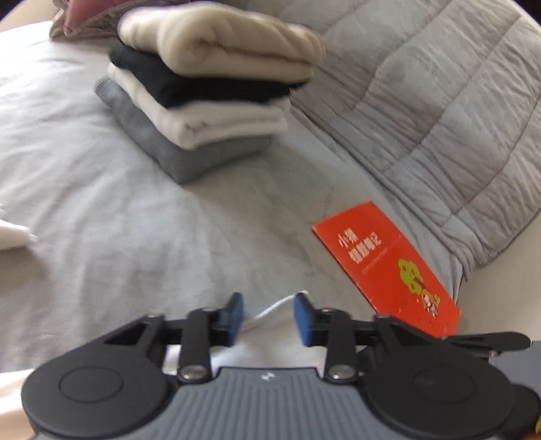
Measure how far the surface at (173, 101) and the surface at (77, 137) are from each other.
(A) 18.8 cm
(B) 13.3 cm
B
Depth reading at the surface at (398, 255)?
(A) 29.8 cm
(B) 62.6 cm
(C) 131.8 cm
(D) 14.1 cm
A
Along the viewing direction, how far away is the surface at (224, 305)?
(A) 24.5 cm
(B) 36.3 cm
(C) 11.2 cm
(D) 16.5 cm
D
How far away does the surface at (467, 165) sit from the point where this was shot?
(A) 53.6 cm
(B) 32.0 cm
B
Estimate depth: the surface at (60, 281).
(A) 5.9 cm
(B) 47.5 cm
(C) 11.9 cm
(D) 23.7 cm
C
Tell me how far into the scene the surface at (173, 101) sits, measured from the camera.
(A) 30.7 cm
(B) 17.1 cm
B
